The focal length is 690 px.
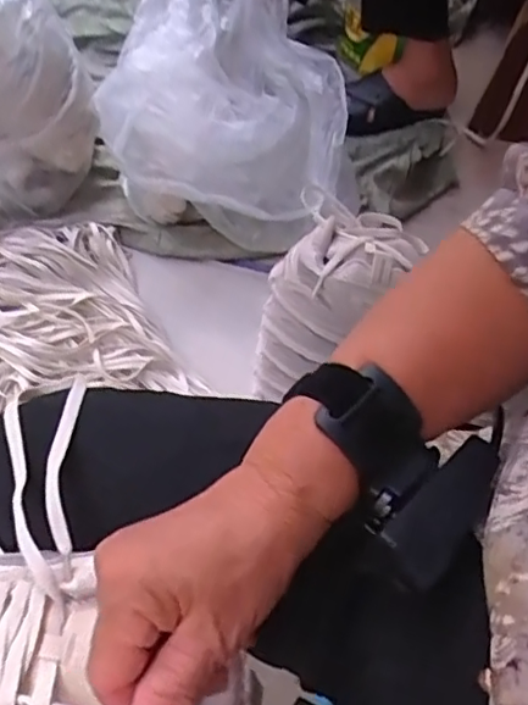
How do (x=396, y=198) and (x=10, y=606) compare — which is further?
(x=396, y=198)

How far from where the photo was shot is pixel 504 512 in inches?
10.25

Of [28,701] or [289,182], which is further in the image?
[289,182]

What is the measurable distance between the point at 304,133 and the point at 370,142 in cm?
25.0

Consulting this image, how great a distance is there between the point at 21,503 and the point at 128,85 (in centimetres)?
69.5

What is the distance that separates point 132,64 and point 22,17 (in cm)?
15.2

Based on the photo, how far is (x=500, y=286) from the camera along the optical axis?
0.946 ft

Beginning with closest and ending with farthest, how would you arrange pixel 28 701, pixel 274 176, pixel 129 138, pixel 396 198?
pixel 28 701 < pixel 129 138 < pixel 274 176 < pixel 396 198

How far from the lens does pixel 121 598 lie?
247mm

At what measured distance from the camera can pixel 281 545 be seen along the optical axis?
0.866 feet

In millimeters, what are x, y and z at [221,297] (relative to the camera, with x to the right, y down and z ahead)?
(-60, -78, 968)

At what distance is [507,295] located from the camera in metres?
0.288

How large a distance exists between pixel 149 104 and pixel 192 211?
177 millimetres

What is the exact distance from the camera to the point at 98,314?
902 millimetres

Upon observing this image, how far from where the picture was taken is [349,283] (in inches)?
24.66

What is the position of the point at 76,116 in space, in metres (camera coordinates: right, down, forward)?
(-0.263, -0.331, 0.957)

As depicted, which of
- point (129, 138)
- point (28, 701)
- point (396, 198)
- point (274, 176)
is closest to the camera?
point (28, 701)

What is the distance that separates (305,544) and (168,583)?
0.186 feet

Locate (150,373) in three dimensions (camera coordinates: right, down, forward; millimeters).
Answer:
(-145, 27, 874)

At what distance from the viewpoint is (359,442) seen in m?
0.275

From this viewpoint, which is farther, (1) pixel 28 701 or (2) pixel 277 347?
(2) pixel 277 347

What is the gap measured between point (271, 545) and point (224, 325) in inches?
26.66

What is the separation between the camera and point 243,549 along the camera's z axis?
0.846 ft
